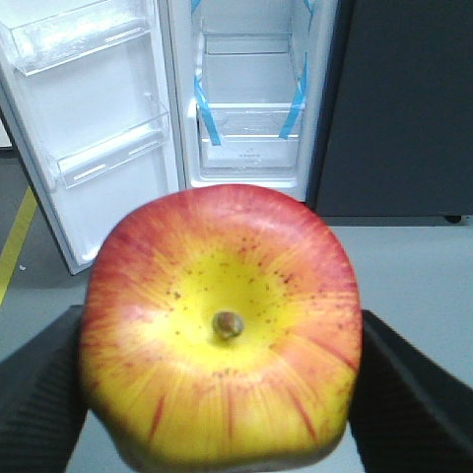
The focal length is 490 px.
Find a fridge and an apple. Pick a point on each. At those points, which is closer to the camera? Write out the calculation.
Fridge: at (130, 102), depth ≈ 107.8 cm
Apple: at (220, 349), depth ≈ 10.0 cm
Comparison: 10.0 < 107.8
Closer: apple
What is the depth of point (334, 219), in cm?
150.3
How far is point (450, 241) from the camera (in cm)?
143.0
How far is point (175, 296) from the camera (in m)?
0.106
